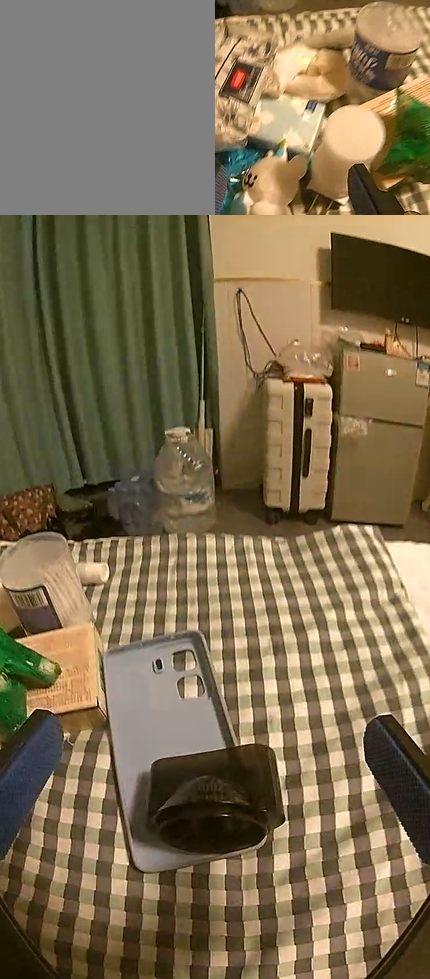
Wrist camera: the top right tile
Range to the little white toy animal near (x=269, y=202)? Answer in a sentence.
That's 15.4cm.
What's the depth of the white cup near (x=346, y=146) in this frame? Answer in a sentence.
The camera is 12.6cm from the white cup near (x=346, y=146).
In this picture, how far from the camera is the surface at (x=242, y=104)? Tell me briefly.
Maybe 19.0cm.
